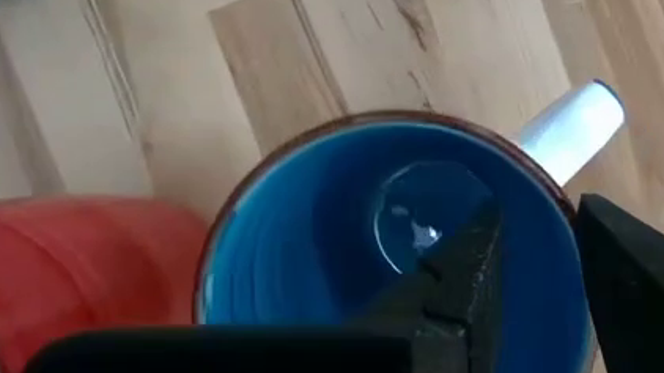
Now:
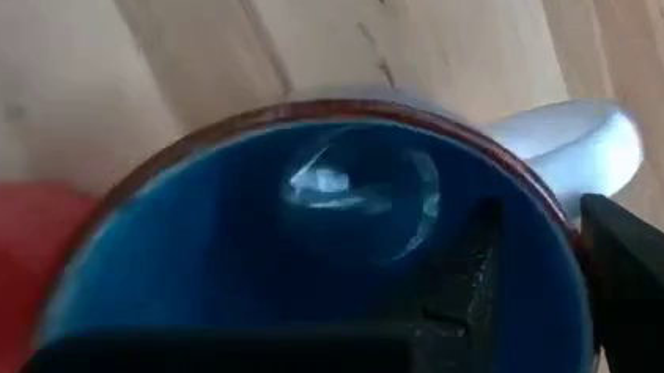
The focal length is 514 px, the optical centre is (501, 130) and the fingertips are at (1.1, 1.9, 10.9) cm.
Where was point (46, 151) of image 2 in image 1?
[166, 175]
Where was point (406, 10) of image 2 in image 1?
[443, 53]
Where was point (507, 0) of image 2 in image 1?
[527, 45]
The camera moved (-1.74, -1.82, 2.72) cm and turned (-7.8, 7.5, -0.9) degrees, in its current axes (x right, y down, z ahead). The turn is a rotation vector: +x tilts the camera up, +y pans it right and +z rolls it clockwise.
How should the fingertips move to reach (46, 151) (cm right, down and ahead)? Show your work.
In image 1: (166, 175)
Lens distortion: small
With the camera's turn undone = (166, 175) rotated by (7.8, -7.5, 0.9) degrees = (61, 99)
Shift in y = 99 − 151 = -52 px
Pixels from centre = 99 − 130 = -31 px
Depth = (focal length × move down − pixels from centre × move ahead) / shift = (514 × (-1.82) − (-31) × 2.72) / (-52) = (-935.48 − (-84.32)) / (-52) = -851.16 / (-52) = 16.4 cm
Right of the camera ≈ -14.7 cm
Down from the camera ≈ 0.7 cm
From the fingertips = (right, down, depth) − fingertips = (-14.7, 0.7, 16.4) − (1.1, 1.9, 10.9) = (-15.8, -1.2, 5.5) cm
Between the fingers? no
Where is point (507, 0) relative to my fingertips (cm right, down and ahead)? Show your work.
In image 1: (527, 45)
Lens distortion: small
With the camera's turn undone = (527, 45) rotated by (7.8, -7.5, 0.9) degrees = (461, -29)
Shift in x = 461 − 507 = -46 px
Pixels from centre = 461 − 501 = -40 px
Depth = (focal length × move right − pixels from centre × move ahead) / shift = (514 × (-1.74) − (-40) × 2.72) / (-46) = (-894.36 − (-108.8)) / (-46) = -785.56 / (-46) = 17.1 cm
Right of the camera = (x − centre x) × depth / focal length = (507 − 501) × 17.1 / 514 = 0.2 cm
Down from the camera = (y − centre y) × depth / focal length = (0 − 130) × 17.1 / 514 = -4.3 cm
From the fingertips = (right, down, depth) − fingertips = (0.2, -4.3, 17.1) − (1.1, 1.9, 10.9) = (-0.9, -6.2, 6.2) cm
Between the fingers? no
